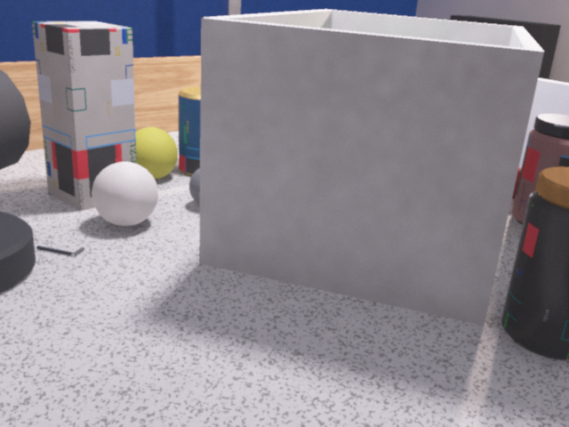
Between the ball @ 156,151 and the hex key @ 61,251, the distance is 214 mm.
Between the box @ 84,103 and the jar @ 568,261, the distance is 484 mm.
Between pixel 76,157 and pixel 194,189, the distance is 128 mm.
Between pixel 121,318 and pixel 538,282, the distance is 316 mm.
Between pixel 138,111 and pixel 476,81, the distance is 650 mm.
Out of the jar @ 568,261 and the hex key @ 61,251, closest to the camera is the jar.
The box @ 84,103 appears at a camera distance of 614 mm.
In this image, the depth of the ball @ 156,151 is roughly 725 mm.
